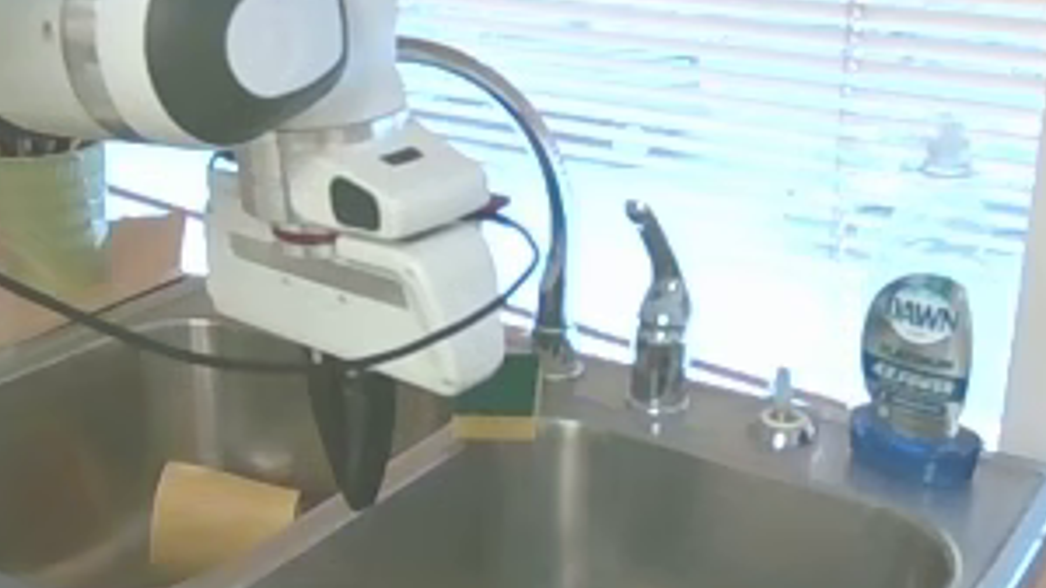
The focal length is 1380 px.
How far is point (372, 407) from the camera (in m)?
0.723
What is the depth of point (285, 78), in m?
0.567
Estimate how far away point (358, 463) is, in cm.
73.6
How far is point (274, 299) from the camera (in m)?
0.725
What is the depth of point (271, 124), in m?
0.574
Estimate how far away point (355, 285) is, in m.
0.675
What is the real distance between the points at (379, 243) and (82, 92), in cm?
14.5
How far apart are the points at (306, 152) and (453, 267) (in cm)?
8.7
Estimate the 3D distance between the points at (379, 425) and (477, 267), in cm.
13.0
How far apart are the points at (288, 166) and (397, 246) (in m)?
0.065
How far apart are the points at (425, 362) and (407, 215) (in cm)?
7.5
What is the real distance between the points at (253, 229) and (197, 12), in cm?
19.6
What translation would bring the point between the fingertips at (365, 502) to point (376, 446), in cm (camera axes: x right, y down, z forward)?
0.8, -3.2, -2.5
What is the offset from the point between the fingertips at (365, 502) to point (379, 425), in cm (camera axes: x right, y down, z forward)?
1.1, -4.3, -3.0
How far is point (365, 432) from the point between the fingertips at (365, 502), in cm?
5.4
